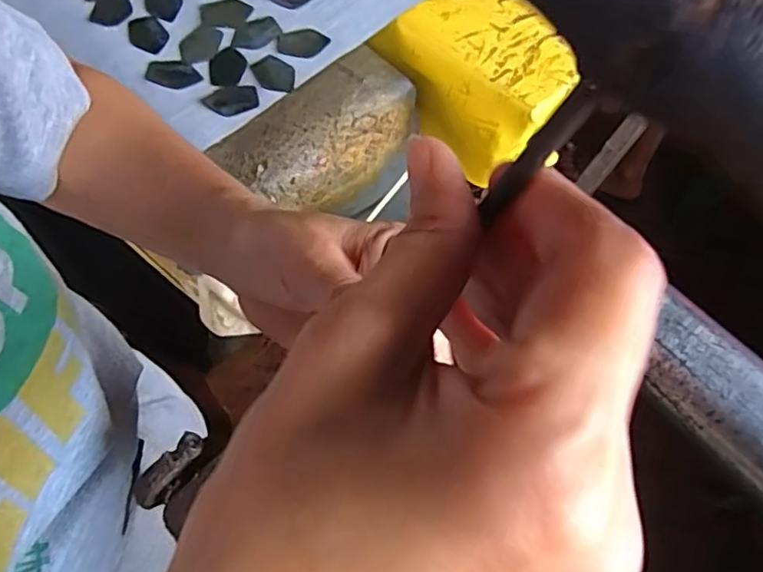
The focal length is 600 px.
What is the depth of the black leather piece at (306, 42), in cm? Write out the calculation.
Endpoints: (277, 48), (329, 39)
Physical size ≈ 5.7 cm
Apparent size = sqrt((329 - 277)^2 + (48 - 39)^2) = 53 px
Depth = focal length * physical size / apparent size = 600 * 5.7 / 53 = 64.5 cm
